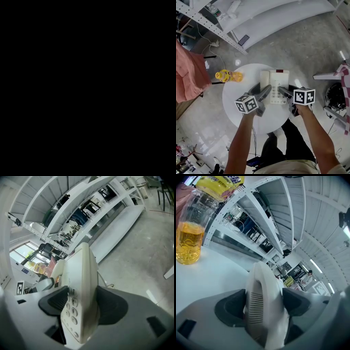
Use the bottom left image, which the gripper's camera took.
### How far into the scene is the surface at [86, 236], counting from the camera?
Maybe 55 in.

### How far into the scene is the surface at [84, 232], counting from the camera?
Maybe 22 in.

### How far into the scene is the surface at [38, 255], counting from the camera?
Maybe 153 in.

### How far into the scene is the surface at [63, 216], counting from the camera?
Maybe 23 in.

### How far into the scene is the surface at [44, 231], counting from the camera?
Maybe 171 in.

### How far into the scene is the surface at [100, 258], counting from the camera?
Maybe 34 in.

